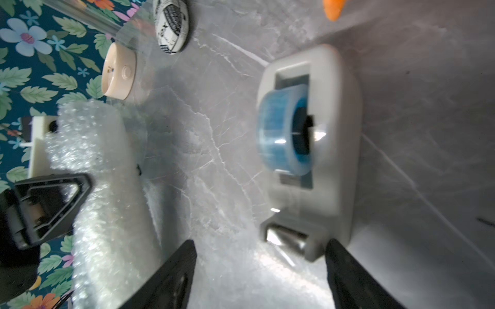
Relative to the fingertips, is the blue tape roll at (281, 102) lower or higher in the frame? higher
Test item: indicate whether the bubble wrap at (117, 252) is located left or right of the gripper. left
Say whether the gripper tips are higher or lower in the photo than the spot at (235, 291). higher
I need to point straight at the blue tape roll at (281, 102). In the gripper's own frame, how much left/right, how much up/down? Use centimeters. right 1.3 / up 6.9
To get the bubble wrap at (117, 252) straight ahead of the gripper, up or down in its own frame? down
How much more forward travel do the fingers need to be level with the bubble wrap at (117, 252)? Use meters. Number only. 0.054
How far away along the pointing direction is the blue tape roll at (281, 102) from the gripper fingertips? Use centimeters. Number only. 2.6
